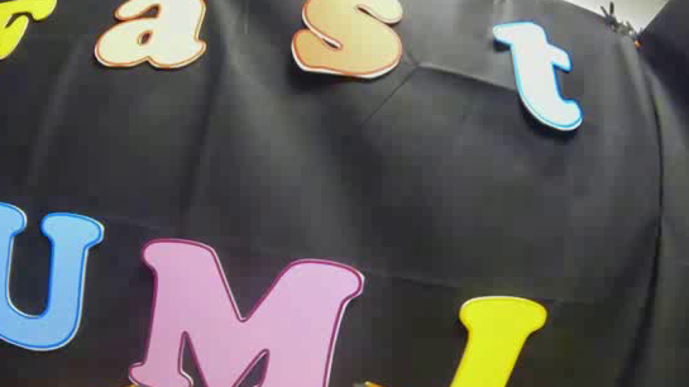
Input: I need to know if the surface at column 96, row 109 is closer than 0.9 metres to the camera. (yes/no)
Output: yes
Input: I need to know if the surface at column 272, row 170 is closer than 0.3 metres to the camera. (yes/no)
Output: no
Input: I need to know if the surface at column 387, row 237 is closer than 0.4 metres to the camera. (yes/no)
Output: no
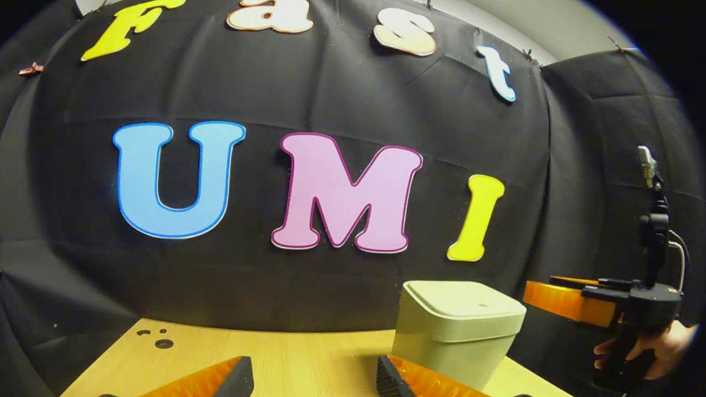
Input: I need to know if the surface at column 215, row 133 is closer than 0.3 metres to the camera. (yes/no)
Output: no
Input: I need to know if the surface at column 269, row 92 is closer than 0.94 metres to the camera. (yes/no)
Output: yes
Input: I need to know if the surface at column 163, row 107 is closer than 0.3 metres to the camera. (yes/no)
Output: no
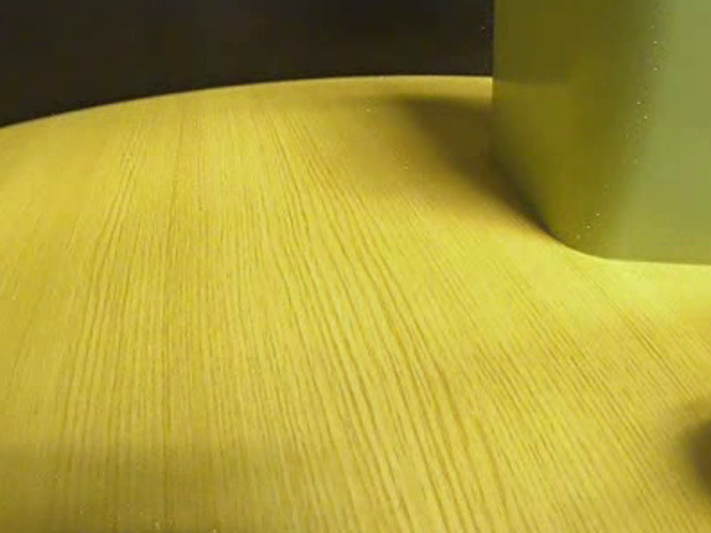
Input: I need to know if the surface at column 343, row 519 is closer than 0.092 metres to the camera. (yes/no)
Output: no
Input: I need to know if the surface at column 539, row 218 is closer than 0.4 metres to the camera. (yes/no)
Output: yes
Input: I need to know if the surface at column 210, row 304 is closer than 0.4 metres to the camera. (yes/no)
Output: yes
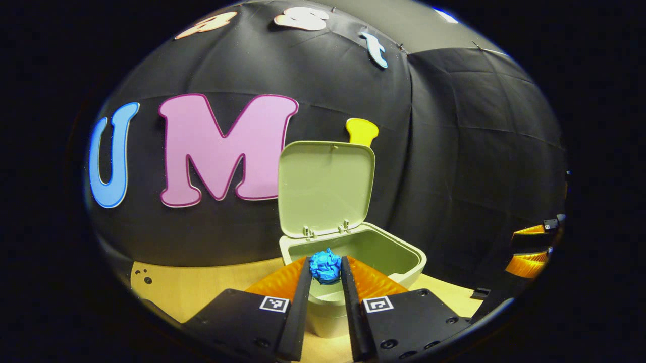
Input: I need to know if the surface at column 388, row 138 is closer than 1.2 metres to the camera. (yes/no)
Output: yes
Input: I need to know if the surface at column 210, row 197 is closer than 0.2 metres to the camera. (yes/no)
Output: no
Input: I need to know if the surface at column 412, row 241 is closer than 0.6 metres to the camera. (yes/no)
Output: no
